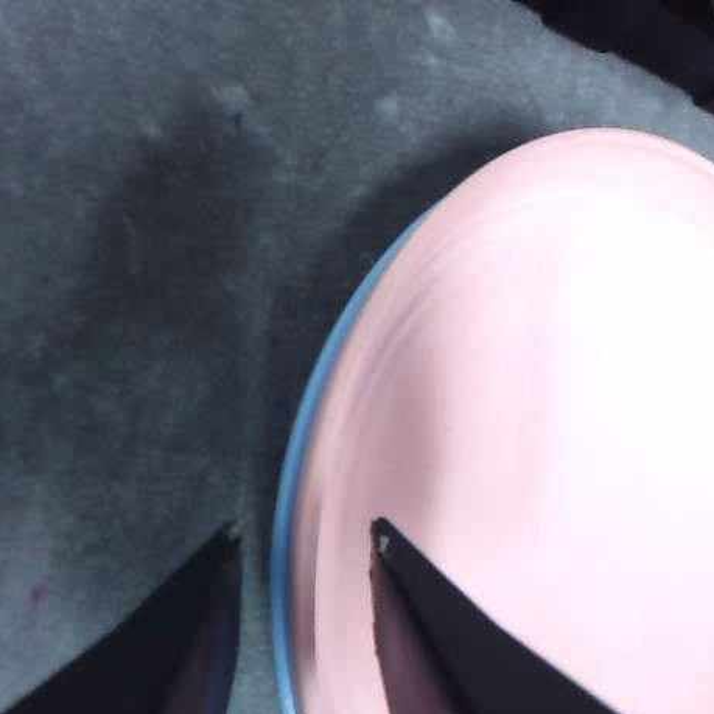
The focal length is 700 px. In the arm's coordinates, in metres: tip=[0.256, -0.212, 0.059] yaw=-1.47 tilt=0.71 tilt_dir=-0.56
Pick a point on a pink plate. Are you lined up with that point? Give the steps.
Pink plate: at (557, 395)
Going straight down, the gripper lands at: (311, 543)
Gap right in the picture ≈ 0.090 m
Gap up in the picture ≈ 0.036 m
Picture right, in the arm's axes = (cos(yaw), sin(yaw)) = (cos(-1.47), sin(-1.47)) = (0.101, -0.995)
Picture up, in the arm's axes = (-sin(yaw), cos(yaw)) = (0.995, 0.101)
Move = gap right × picture right + gap up × picture up = 0.090 × (0.101, -0.995) + 0.036 × (0.995, 0.101) = (0.045, -0.086) m
Target = tip + move = (0.256, -0.212) + (0.045, -0.086) = (0.301, -0.298) m
Length of the move = √(0.045² + (-0.086)²) = 0.097 m
Lined up (within 0.02 m)? 0.097 ≥ 0.02, so no
